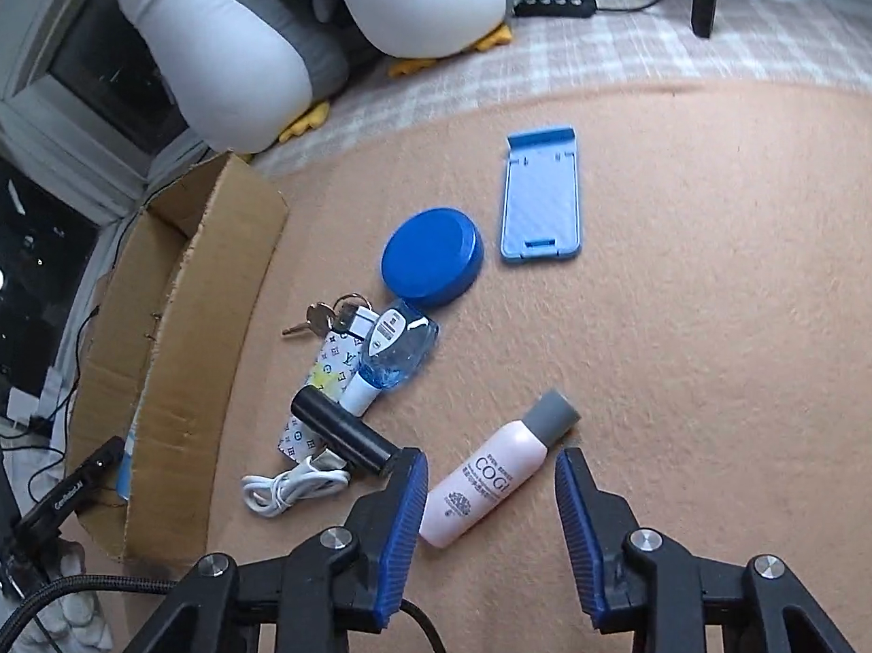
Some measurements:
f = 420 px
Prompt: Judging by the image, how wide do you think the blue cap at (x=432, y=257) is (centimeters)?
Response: 4.8 centimeters

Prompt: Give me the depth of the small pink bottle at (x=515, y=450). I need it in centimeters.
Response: 14.0 centimeters

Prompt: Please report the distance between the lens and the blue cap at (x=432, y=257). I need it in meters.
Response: 0.186 meters

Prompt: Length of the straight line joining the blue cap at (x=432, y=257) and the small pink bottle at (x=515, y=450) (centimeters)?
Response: 9.6 centimeters

